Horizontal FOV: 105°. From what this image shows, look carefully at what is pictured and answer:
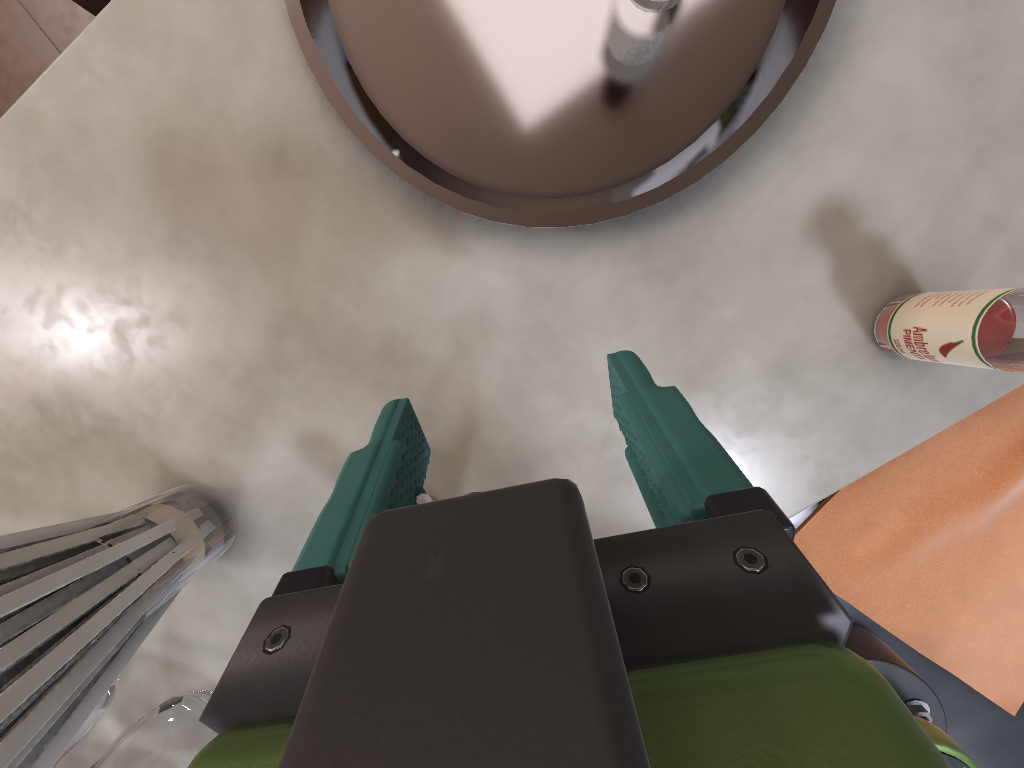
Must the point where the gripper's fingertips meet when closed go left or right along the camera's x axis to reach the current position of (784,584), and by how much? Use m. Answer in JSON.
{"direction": "right", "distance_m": 0.039}

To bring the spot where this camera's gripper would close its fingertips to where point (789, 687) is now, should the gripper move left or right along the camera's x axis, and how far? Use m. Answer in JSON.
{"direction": "right", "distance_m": 0.032}

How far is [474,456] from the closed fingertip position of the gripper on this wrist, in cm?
19.1

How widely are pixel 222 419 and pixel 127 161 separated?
8.38 inches

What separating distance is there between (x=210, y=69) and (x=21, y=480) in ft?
1.311

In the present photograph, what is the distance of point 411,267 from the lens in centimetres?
31.3

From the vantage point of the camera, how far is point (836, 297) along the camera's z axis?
0.302 m

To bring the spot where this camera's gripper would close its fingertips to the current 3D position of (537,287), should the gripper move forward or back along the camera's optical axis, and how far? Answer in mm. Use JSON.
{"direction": "forward", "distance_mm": 153}

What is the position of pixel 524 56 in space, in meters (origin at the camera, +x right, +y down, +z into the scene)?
(0.009, -0.232, 0.280)

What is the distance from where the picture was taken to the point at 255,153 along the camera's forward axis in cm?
30.3

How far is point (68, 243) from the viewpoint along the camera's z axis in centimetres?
32.3

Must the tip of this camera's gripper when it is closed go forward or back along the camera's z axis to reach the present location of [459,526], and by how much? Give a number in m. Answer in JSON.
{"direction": "back", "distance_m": 0.107}

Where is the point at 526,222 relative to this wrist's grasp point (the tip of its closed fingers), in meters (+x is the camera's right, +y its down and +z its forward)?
(0.010, -0.124, 0.125)

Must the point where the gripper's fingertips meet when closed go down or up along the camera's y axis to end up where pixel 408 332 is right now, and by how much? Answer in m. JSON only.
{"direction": "up", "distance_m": 0.050}

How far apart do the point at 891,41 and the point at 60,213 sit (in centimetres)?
63.2

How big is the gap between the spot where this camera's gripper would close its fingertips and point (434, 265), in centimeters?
19.4

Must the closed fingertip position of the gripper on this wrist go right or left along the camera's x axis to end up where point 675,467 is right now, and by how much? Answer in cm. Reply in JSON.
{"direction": "right", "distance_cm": 3.8}

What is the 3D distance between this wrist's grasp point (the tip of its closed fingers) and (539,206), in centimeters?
19.0

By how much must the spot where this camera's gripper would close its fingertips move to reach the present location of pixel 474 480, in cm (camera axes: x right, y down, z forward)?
(-3.3, 7.5, 18.4)

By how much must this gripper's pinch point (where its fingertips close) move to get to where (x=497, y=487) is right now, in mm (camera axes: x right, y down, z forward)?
(-13, 81, 185)
